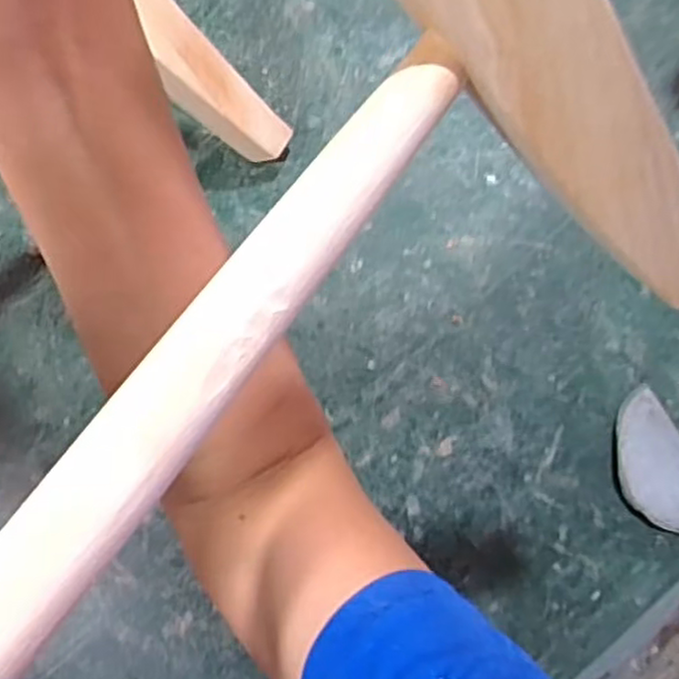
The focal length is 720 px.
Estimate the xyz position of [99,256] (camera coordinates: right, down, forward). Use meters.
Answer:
(-0.078, -0.027, 0.236)

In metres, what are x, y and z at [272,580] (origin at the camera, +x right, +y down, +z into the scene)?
(-0.024, 0.087, 0.263)

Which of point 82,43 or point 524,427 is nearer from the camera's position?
point 82,43

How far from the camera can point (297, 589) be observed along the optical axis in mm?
250

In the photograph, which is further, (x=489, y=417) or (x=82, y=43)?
(x=489, y=417)

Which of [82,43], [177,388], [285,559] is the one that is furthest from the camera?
[285,559]

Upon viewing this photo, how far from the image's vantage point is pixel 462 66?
21.0 centimetres

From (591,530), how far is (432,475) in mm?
124

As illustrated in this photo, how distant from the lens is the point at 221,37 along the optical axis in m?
0.606

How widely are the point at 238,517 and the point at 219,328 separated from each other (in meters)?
0.123

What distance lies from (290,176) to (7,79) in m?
0.401

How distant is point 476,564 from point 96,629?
0.284m

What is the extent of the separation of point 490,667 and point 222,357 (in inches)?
5.02

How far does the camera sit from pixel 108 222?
22.8 centimetres

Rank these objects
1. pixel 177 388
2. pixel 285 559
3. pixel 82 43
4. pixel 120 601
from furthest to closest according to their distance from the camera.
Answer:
pixel 120 601 → pixel 285 559 → pixel 82 43 → pixel 177 388

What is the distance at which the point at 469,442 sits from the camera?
1.804 ft

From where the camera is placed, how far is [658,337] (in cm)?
55.4

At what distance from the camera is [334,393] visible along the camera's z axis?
21.95 inches

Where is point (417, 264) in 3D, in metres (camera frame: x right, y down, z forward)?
(0.062, -0.059, 0.571)

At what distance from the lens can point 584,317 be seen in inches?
22.00

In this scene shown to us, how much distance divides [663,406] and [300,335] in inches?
11.04

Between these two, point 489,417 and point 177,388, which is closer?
point 177,388

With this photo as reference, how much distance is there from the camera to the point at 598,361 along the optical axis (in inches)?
21.81
